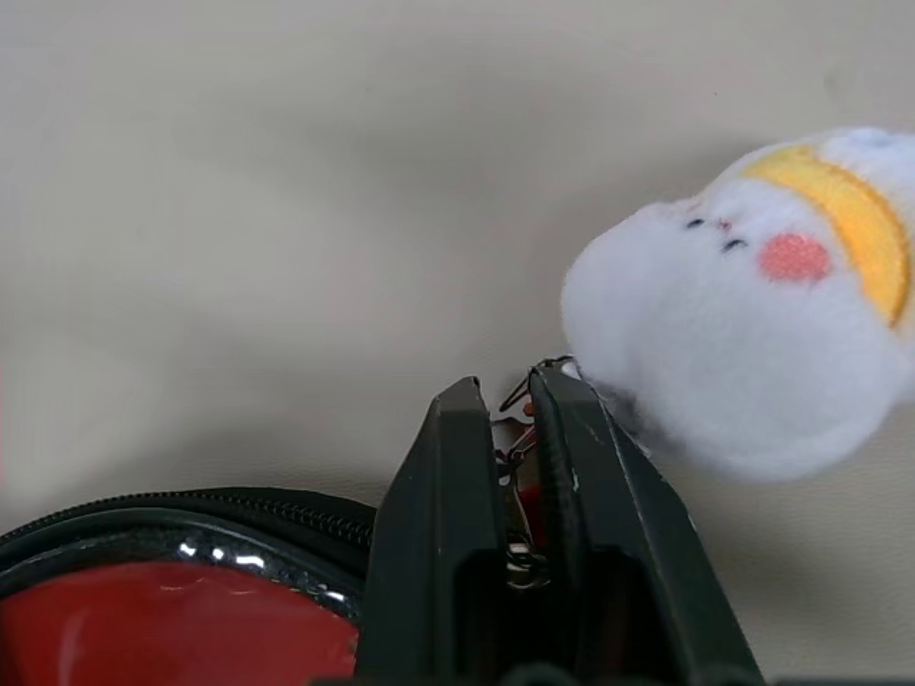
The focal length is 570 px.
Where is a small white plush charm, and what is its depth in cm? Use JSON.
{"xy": [738, 317], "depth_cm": 7.8}
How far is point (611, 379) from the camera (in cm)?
8.4
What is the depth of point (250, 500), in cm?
9.7
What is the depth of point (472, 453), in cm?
7.2
